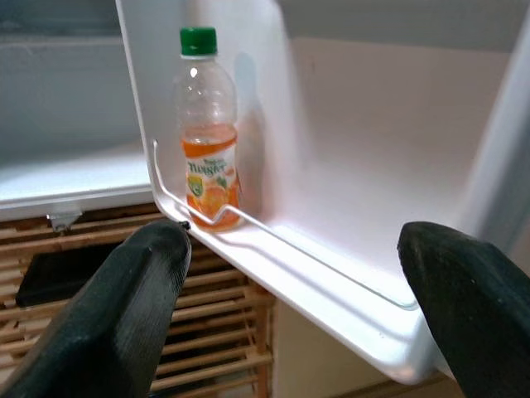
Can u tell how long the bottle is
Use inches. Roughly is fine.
7 inches.
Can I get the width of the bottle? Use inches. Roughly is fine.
2 inches.
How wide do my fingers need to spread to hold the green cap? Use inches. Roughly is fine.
1 inch.
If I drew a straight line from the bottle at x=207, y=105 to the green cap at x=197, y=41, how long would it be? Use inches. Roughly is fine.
2 inches.
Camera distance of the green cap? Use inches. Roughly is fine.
11 inches.
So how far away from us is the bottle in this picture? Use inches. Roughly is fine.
12 inches.
